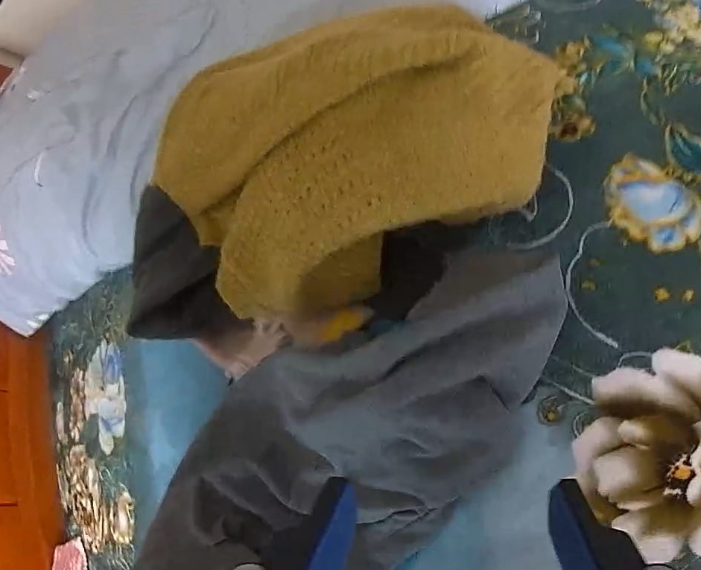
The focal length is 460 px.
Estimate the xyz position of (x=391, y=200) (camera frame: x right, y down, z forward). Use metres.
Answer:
(0.025, -0.055, 0.293)

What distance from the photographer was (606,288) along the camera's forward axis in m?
0.290

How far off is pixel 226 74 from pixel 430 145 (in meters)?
0.191

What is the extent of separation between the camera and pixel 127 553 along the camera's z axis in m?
0.537

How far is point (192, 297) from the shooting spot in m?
0.434

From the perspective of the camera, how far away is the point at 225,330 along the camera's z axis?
457 mm

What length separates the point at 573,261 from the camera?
0.308 meters

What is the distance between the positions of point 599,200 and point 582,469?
201 millimetres

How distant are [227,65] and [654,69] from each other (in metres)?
0.369

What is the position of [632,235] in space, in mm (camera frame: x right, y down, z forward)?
(202, -43, 287)

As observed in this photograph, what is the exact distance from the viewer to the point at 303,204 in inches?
12.06

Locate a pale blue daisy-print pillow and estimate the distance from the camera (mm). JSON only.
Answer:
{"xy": [156, 27], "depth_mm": 575}

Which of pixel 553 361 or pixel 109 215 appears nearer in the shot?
pixel 553 361

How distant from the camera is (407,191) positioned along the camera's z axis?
0.954ft

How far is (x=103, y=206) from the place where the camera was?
66.7 cm

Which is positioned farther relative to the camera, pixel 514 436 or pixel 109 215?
pixel 109 215

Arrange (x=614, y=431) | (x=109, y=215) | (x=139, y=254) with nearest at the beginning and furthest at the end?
(x=614, y=431) < (x=139, y=254) < (x=109, y=215)

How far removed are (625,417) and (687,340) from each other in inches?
2.79
